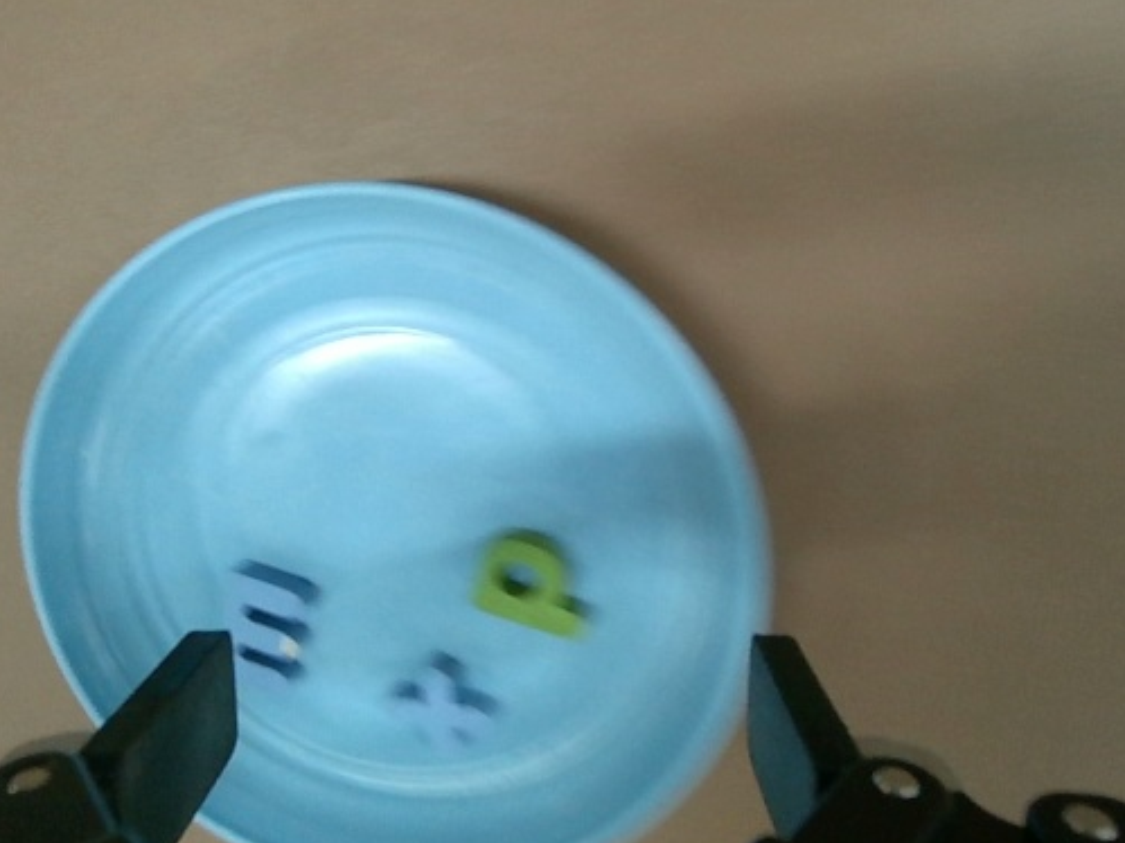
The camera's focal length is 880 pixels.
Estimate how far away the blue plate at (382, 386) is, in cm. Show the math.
True span ≈ 19.8 cm
Edges: (21, 533), (767, 533)
Apparent span = 767 - 21 = 746 px
Distance = focal length · true span / apparent span = 880 · 19.8 / 746 = 23.4 cm
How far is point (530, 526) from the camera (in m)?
0.238
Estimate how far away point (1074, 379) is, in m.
0.219
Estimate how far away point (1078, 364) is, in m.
0.218
